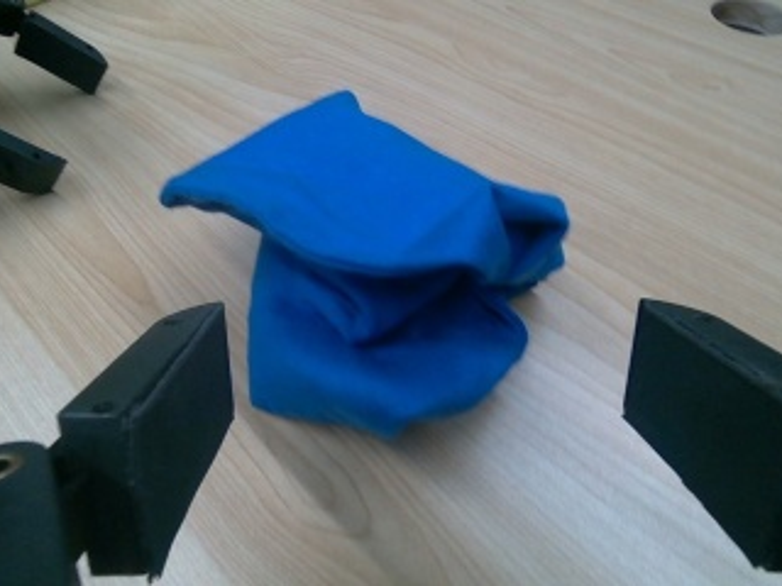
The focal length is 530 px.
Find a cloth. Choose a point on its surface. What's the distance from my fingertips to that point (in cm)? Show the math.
Where the fingertips would meet: at (420, 323), depth ≈ 11.2 cm
Cloth: at (387, 282), depth ≈ 15.5 cm
Forward = object depth - fingertip depth = 15.5 - 11.2 = 4.3 cm
Right of the fingertips ≈ -0.6 cm
Down from the fingertips ≈ -1.0 cm
Total distance = sqrt(forward^2 + right^2 + down^2) = sqrt(4.3^2 + (-0.6)^2 + (-1.0)^2) = 4.5 cm
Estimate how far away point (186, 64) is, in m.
0.309
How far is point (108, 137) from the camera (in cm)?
26.7
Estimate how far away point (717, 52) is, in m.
0.318
